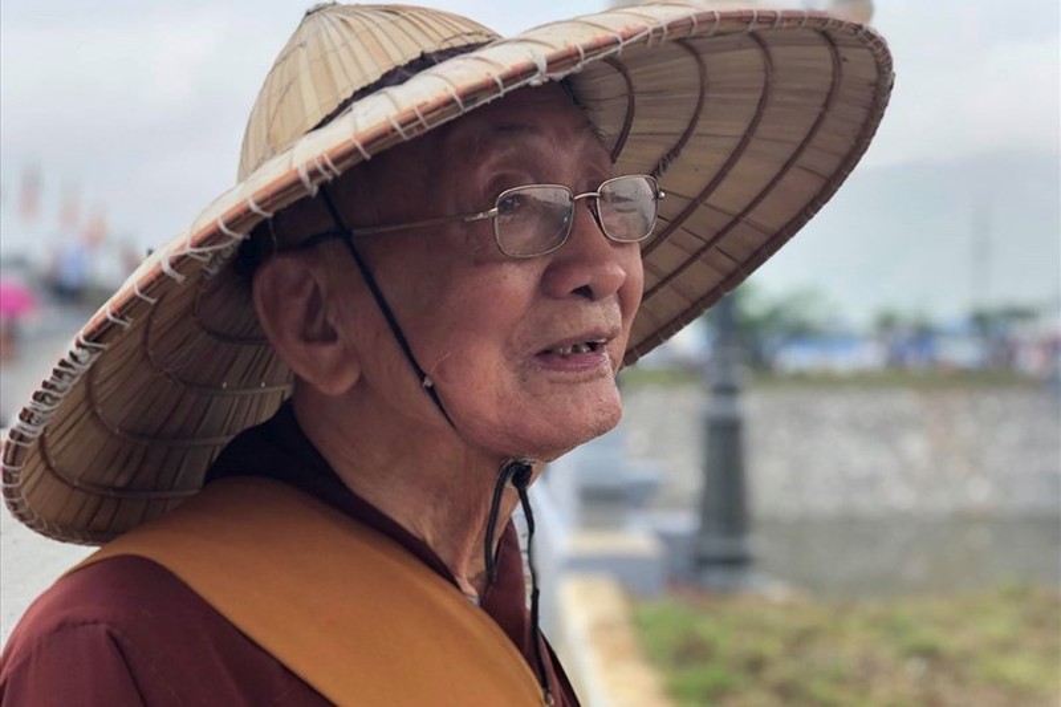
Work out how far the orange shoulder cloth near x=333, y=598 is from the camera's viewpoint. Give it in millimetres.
890 millimetres

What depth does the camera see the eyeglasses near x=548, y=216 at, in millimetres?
893 millimetres

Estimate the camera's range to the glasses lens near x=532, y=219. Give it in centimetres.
89 centimetres

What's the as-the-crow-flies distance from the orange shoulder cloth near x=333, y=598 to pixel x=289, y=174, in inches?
8 inches

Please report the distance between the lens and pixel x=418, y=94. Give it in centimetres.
81 centimetres

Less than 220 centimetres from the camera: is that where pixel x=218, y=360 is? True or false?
true

